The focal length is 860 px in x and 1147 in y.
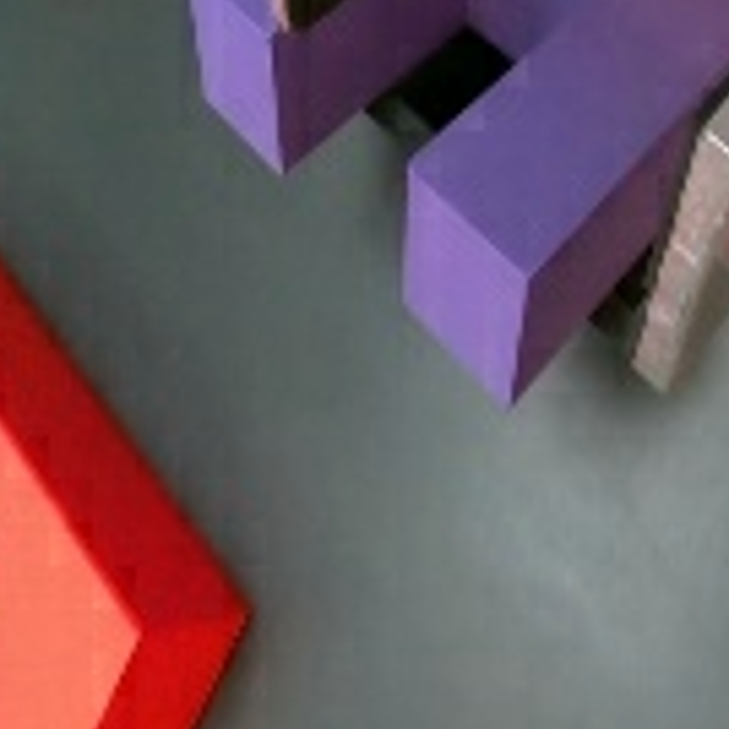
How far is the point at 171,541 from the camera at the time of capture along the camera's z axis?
27.6cm

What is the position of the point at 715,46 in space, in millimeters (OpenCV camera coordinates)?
(75, -51, 175)

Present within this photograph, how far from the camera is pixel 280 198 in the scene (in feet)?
0.943

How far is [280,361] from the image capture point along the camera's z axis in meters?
0.282

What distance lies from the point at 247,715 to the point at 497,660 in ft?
0.281

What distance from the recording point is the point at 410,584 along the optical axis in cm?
25.4

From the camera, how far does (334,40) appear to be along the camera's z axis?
191mm

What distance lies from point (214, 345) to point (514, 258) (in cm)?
16.6

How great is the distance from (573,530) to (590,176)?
97mm

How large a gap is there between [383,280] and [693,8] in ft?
0.376

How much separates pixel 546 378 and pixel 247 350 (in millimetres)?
103

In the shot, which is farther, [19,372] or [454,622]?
[19,372]

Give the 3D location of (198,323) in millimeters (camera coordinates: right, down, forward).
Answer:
(-57, -11, 299)

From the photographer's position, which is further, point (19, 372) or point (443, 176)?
point (19, 372)

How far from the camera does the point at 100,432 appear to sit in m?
0.299

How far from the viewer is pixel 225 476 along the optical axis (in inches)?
11.34

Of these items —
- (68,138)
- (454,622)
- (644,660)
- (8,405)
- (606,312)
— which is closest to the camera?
(606,312)

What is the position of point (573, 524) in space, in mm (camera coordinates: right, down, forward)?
(58, 33, 232)

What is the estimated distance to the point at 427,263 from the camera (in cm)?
16.9

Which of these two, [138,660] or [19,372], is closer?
[138,660]

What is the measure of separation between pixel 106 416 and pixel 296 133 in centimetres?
14.7

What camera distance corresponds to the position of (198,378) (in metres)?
0.297

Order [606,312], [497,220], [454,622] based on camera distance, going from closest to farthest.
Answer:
[497,220] → [606,312] → [454,622]
